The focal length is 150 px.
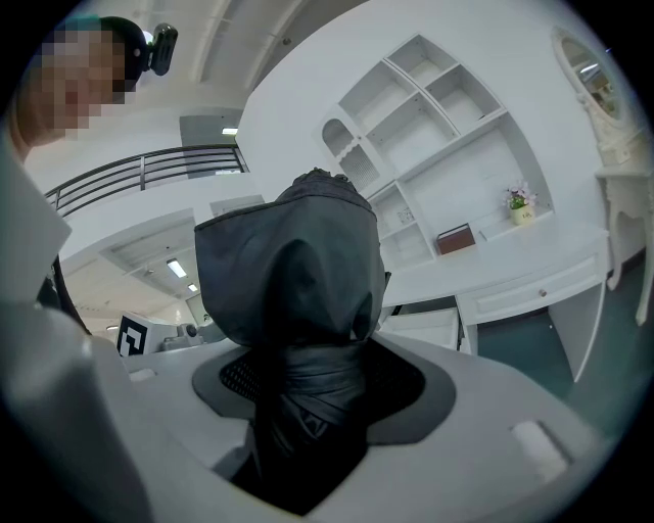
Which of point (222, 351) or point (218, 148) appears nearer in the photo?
point (222, 351)

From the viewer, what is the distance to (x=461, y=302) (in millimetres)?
430

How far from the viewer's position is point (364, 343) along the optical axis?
8.8 cm

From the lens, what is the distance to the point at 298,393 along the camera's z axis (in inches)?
2.93

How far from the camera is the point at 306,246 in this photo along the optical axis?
0.069 m

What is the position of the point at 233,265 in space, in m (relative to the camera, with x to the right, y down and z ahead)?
(-0.046, 0.003, 0.070)

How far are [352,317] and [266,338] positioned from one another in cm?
4.6

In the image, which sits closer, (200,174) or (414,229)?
(414,229)

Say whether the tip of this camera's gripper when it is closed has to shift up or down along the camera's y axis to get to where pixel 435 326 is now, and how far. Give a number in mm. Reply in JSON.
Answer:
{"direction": "down", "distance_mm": 252}

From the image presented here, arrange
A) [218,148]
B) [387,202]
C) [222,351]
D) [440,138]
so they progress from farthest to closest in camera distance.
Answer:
[218,148] → [387,202] → [440,138] → [222,351]

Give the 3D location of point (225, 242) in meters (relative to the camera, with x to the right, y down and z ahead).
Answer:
(-0.052, -0.008, 0.072)

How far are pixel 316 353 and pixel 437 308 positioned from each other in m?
0.880

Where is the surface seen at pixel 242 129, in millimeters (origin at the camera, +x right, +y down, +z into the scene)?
(-1313, -2054, 1852)

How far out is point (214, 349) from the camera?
6.8 centimetres

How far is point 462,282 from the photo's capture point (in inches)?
17.51

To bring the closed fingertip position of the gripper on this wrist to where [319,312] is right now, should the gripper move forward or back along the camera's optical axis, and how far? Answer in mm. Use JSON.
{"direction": "back", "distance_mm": 36}

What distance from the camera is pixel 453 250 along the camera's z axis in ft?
2.334

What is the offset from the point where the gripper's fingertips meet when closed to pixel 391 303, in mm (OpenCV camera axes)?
(294, 143, 519)

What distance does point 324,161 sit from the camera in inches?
47.64

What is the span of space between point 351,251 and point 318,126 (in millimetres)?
1207

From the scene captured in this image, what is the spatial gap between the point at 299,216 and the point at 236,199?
7.547ft

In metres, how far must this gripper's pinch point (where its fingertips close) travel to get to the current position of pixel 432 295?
0.564

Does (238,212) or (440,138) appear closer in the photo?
(238,212)

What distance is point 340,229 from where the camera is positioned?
0.247ft

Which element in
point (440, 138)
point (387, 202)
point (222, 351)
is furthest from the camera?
point (387, 202)

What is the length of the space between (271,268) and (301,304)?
0.022 metres

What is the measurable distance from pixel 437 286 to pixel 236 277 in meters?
0.669
